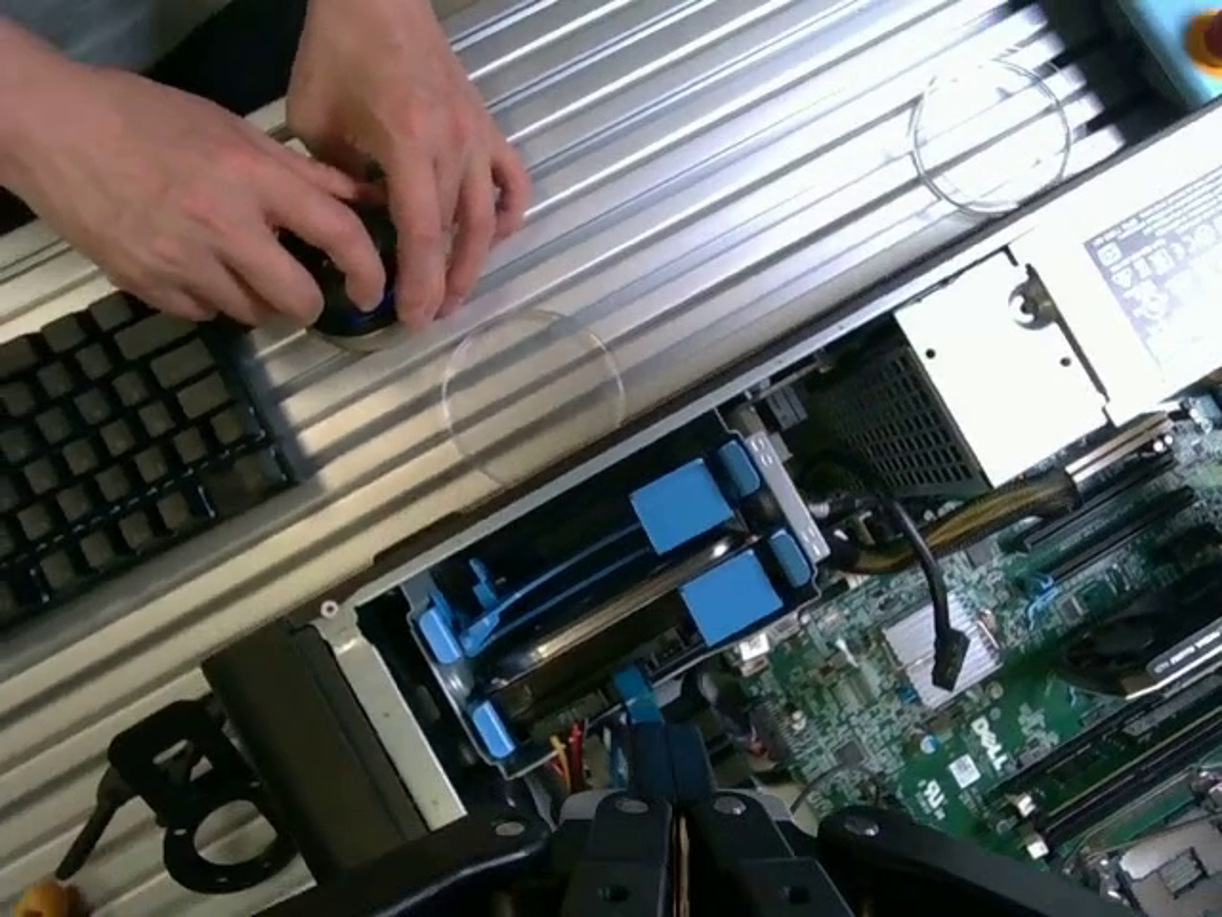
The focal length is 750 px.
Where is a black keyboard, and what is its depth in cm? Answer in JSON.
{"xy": [138, 444], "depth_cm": 34.8}
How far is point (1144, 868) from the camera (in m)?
0.36
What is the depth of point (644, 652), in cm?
23.3
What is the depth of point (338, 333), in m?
0.37
